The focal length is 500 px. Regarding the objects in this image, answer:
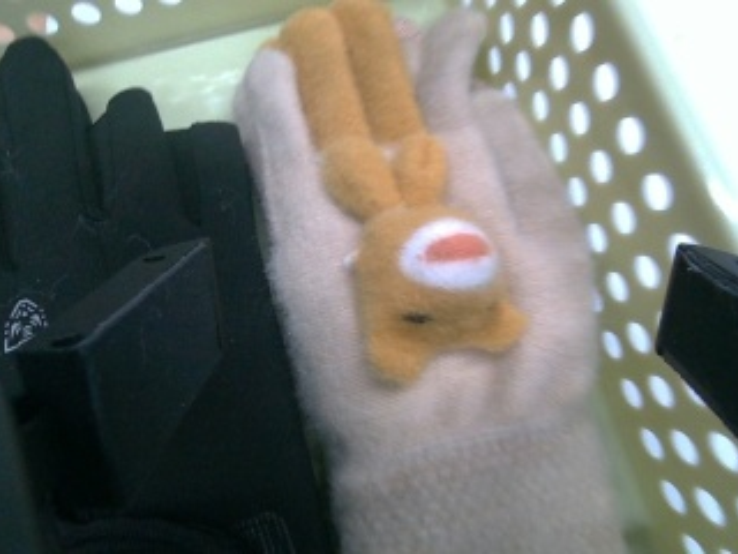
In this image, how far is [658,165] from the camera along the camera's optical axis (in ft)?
0.347

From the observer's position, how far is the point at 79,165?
0.515 feet

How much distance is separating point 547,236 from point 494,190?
20 mm

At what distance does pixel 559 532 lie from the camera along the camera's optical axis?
0.115m

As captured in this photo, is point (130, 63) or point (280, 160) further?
point (130, 63)

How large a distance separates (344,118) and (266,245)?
4.5 centimetres

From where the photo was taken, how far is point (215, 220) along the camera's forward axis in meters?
0.148

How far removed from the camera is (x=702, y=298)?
0.250ft

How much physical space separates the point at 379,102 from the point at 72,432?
12.3 centimetres

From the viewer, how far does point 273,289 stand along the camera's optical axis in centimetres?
14.3

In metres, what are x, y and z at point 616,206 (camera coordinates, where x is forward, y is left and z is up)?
(0.123, -0.063, 0.018)

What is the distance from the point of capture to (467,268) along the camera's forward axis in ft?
0.361

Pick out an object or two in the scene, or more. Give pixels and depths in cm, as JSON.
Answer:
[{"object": "black glove", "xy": [68, 231], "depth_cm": 14.7}, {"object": "pale yellow basket", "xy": [633, 208], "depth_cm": 11.7}, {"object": "beige glove", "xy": [439, 382], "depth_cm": 12.0}]

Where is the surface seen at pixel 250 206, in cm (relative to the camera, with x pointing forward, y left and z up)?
(15.1, 3.5, 2.1)

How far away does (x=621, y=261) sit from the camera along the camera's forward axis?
0.417 ft

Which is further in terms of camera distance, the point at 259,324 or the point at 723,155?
the point at 723,155

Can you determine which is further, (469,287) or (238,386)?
(238,386)

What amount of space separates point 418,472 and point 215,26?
178 mm
